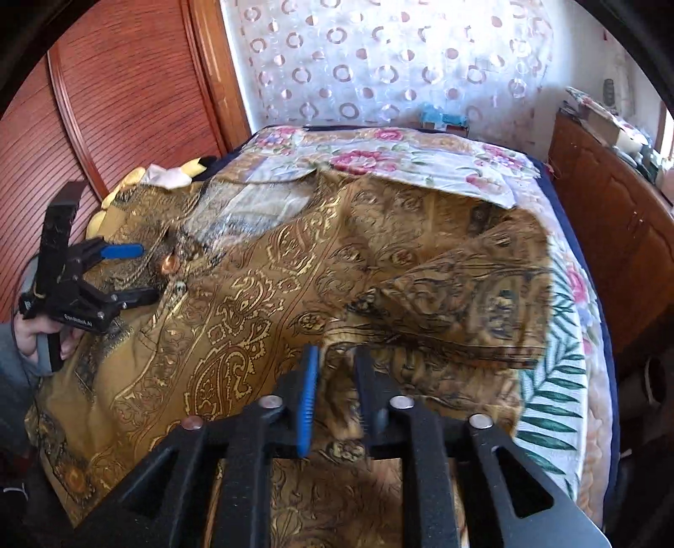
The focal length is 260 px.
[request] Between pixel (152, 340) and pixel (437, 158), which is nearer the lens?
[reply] Depth-wise, of pixel (437, 158) and pixel (152, 340), the nearer is pixel (152, 340).
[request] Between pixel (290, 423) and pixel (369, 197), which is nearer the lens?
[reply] Depth-wise, of pixel (369, 197) and pixel (290, 423), the nearer is pixel (290, 423).
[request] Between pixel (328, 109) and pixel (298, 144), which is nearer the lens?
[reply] Depth-wise, of pixel (298, 144) and pixel (328, 109), the nearer is pixel (298, 144).
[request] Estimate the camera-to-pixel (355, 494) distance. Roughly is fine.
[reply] From the lens, pixel (355, 494) is about 9 centimeters away.
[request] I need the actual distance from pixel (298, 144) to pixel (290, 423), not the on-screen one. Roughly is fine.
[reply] The distance from pixel (298, 144) to pixel (290, 423) is 128 centimeters.
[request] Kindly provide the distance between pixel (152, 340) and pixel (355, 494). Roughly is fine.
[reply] Pixel (355, 494) lies at a distance from pixel (152, 340) of about 18 centimeters.
